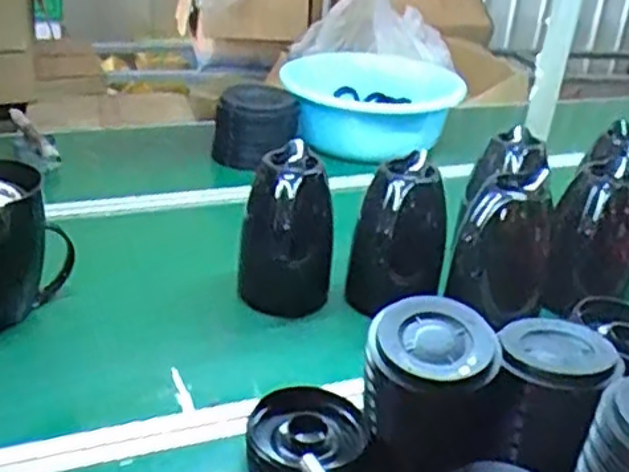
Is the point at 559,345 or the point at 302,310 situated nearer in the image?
the point at 559,345

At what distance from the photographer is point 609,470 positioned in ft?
2.089

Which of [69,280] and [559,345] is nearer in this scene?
[559,345]

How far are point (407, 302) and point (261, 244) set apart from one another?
0.342 meters

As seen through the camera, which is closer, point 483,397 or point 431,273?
point 483,397

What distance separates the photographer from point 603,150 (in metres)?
1.198

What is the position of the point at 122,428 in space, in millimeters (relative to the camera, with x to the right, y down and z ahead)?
(-202, 203, 789)

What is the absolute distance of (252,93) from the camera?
153.2 centimetres

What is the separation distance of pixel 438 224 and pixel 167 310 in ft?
1.334

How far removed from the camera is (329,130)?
1.483 m

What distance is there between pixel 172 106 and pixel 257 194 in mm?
1281

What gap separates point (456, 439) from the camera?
753mm

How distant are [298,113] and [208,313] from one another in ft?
1.640

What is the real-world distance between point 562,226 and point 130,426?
0.633 meters

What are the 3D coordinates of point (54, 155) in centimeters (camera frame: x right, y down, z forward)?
(-43.4, -13.4, 125.1)

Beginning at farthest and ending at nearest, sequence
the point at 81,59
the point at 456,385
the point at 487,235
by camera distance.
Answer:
the point at 81,59 → the point at 487,235 → the point at 456,385

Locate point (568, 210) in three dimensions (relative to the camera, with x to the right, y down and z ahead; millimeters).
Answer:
(354, -36, 1066)

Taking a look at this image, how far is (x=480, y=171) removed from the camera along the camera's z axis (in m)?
1.151

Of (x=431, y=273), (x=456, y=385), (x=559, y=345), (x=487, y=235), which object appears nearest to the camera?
(x=456, y=385)

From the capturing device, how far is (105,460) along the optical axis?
765mm

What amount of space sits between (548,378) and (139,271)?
0.636 meters

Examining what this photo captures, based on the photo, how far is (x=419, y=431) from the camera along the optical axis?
2.402 feet

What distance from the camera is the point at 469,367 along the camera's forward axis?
702 mm
